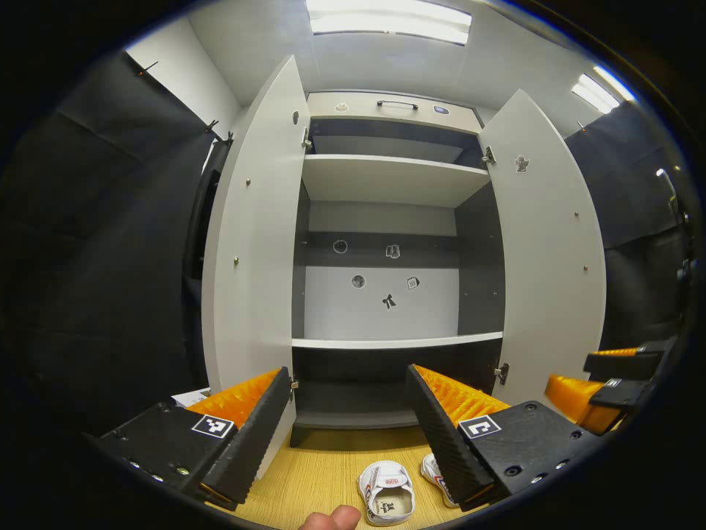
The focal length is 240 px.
> Between the open shoe cabinet at column 394, row 180 and the spot at column 284, row 201, how far is it? Round it.
0.33 meters
> Give me the range from the camera to the open shoe cabinet at column 394, row 180. Round it.
0.56 meters
> Tell me the distance from the camera to the spot at column 434, row 146. Round it.
0.59 meters
> Find the difference in distance from the camera, the spot at column 470, row 204 versus the spot at column 232, row 193. Round it.
0.42 meters
> Depth to the spot at column 362, row 140, please. Round it.
0.59 meters
> What distance separates the spot at column 284, row 201 from the camera? Round it.
0.36 meters
> How much distance separates the camera from the spot at column 330, row 134? Round it.
0.56 meters
> distance from camera to the spot at column 198, row 240? Round it.
0.80 meters
